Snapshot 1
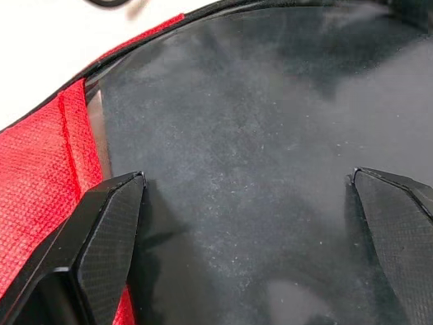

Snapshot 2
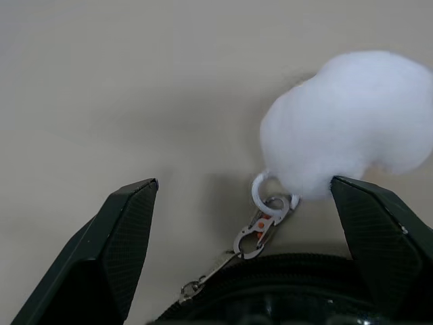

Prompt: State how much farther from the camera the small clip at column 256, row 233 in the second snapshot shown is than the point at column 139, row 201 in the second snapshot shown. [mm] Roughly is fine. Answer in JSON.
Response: {"estimate_mm": 35}

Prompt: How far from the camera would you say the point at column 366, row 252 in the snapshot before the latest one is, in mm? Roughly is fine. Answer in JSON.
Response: {"estimate_mm": 99}

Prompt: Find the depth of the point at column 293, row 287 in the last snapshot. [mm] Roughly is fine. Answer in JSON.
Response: {"estimate_mm": 95}

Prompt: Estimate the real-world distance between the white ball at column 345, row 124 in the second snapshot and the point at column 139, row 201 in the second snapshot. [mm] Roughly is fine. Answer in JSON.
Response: {"estimate_mm": 72}

